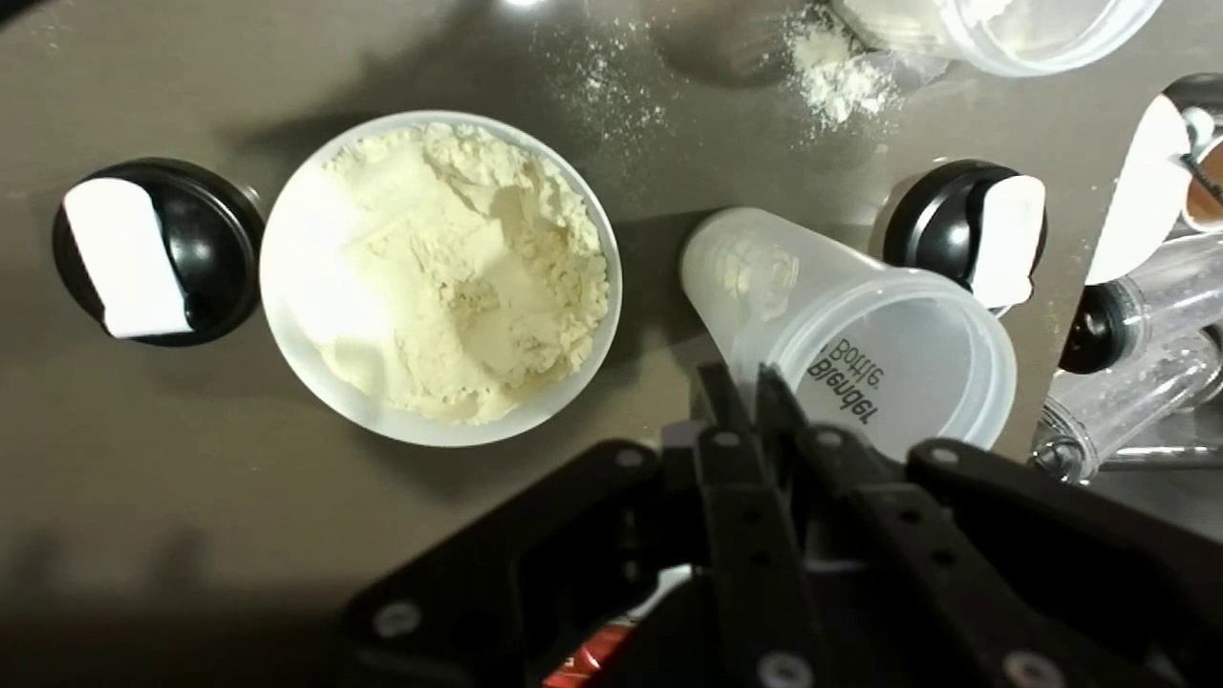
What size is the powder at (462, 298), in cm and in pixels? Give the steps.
Physical span ≈ 14.6 cm
Edge pixels: (456, 421), (472, 127)
Apparent span = √((472 - 456)² + (421 - 127)²) = 294 px
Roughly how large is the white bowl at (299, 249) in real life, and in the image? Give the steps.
Physical span ≈ 16.3 cm
Edge pixels: (260, 278), (621, 278)
Apparent span = 621 - 260 = 361 px
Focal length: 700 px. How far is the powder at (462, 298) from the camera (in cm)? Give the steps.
Distance from the camera = focal length · physical span / apparent span = 700 · 14.6 / 294 = 34.8 cm
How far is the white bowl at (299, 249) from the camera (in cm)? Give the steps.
Distance from the camera = focal length · physical span / apparent span = 700 · 16.3 / 361 = 31.6 cm
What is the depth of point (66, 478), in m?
0.402
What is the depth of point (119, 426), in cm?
39.6
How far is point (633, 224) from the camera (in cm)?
39.9
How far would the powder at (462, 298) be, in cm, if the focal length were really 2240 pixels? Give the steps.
Distance from the camera = focal length · physical span / apparent span = 2240 · 14.6 / 294 = 111.2 cm
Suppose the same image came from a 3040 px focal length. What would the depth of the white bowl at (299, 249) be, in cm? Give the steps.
Distance from the camera = focal length · physical span / apparent span = 3040 · 16.3 / 361 = 137.3 cm
